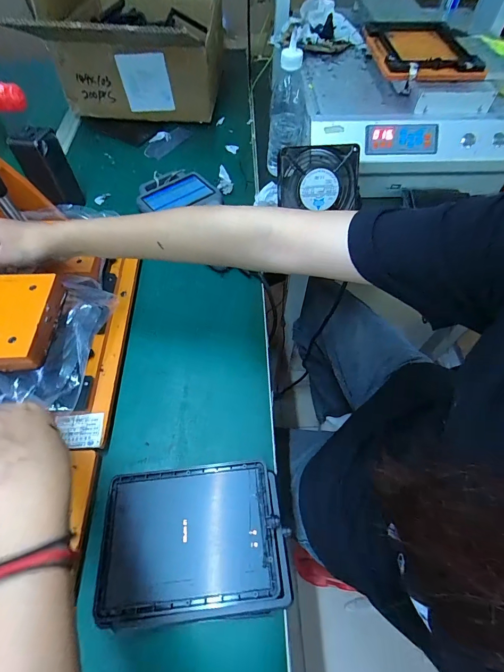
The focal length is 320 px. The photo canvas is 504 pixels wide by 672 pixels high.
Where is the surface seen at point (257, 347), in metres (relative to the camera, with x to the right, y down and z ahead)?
(0.007, 0.017, 0.450)

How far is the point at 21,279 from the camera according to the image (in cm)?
34.5

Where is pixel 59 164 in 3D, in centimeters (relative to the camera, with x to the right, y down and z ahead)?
(-31.1, -27.7, 52.3)

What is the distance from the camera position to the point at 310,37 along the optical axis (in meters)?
0.601

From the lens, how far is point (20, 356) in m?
0.300

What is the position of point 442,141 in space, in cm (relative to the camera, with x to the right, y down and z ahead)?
(29.6, -30.4, 50.5)

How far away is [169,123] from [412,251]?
714mm

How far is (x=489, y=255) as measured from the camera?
220 millimetres

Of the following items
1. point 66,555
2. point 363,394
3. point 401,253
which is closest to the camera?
point 66,555

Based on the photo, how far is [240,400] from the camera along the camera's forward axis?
41.4 centimetres

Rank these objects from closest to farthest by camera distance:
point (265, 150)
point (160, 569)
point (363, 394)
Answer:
point (160, 569), point (363, 394), point (265, 150)

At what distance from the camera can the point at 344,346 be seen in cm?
63.8

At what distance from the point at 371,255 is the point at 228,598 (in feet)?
1.055

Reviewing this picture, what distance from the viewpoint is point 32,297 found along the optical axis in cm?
33.4

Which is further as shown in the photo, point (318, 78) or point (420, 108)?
point (318, 78)

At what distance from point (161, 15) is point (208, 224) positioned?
0.948 meters

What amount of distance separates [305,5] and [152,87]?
1.114ft

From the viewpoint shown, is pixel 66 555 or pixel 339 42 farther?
pixel 339 42

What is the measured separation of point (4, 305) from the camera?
0.328 metres

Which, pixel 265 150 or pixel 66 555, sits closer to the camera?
pixel 66 555

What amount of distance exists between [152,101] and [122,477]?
0.774 metres

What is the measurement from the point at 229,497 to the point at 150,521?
0.082 metres

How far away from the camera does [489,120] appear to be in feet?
1.628
